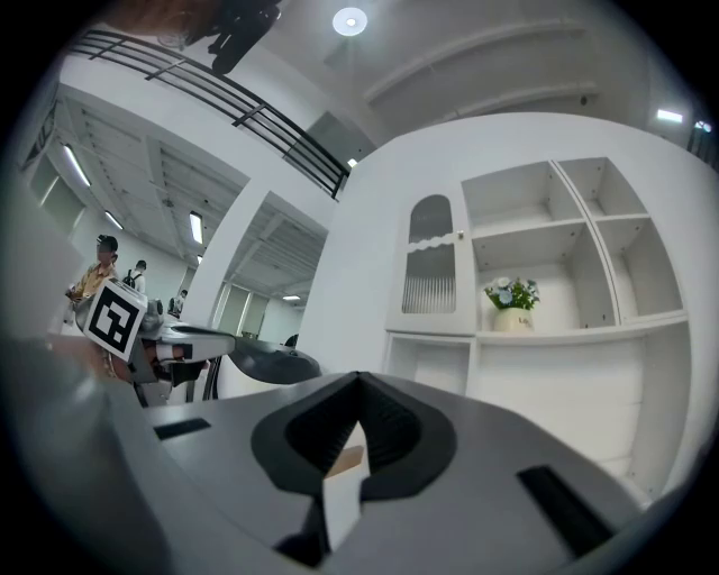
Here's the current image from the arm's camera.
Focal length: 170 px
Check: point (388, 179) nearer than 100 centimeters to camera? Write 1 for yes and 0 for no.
0
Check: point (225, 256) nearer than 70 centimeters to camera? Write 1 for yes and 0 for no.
0
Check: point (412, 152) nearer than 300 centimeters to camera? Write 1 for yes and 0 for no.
1
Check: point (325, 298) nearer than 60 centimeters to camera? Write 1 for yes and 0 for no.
0
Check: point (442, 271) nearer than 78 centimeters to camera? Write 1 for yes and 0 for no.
1
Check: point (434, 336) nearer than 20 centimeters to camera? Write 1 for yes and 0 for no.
0
